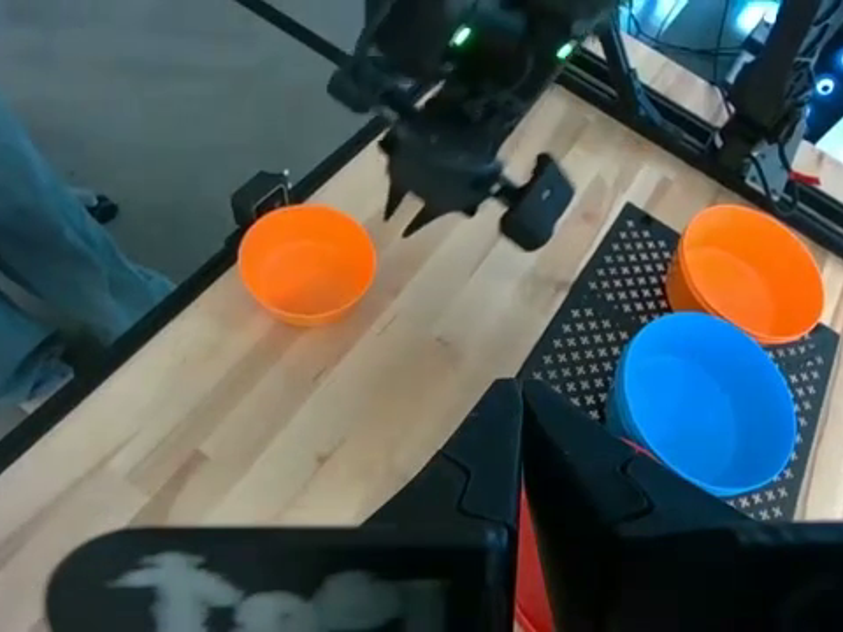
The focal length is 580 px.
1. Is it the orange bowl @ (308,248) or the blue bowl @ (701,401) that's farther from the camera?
orange bowl
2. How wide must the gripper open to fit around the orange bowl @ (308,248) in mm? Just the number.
113
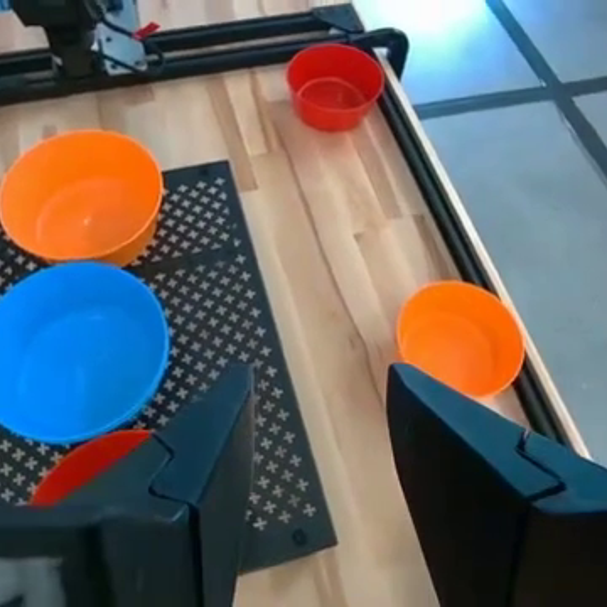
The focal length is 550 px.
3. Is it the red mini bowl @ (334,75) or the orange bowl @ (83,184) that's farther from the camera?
red mini bowl
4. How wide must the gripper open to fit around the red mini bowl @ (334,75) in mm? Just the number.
116
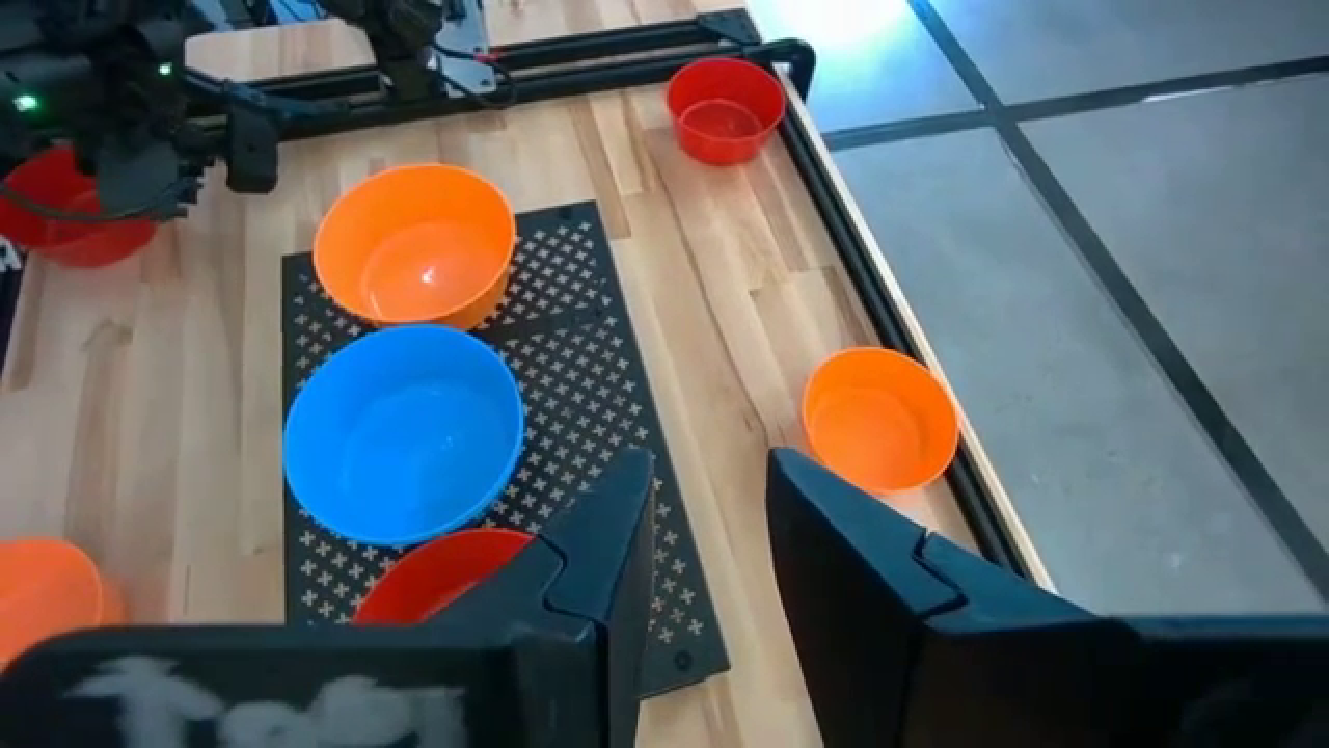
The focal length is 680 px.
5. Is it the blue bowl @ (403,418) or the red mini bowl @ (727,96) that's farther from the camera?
red mini bowl
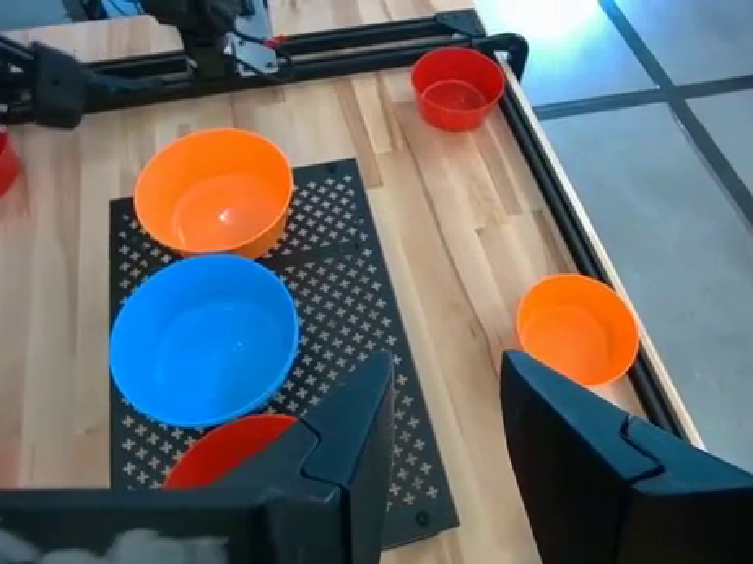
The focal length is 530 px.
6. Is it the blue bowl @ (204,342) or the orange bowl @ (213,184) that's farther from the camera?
orange bowl
